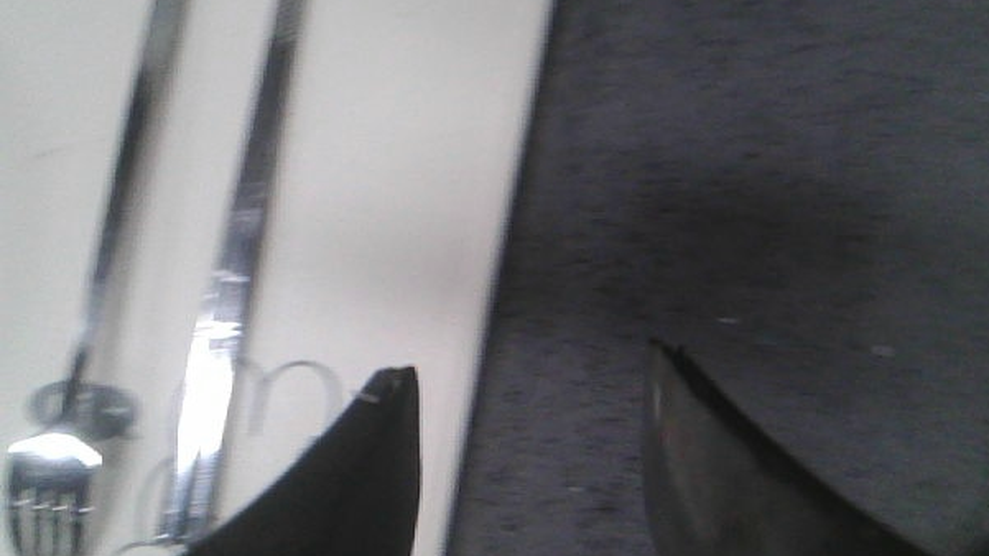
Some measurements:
Horizontal alignment with the fork at (53, 467) requires moving which way, left or right? Answer: left
Estimate how much forward motion is left before the fingertips draw even with the fork at (53, 467). Answer: 0.098 m
In the wrist cam view, is the fork at (53, 467) up or down from where the gripper points, and by how much? Answer: down by 0.086 m
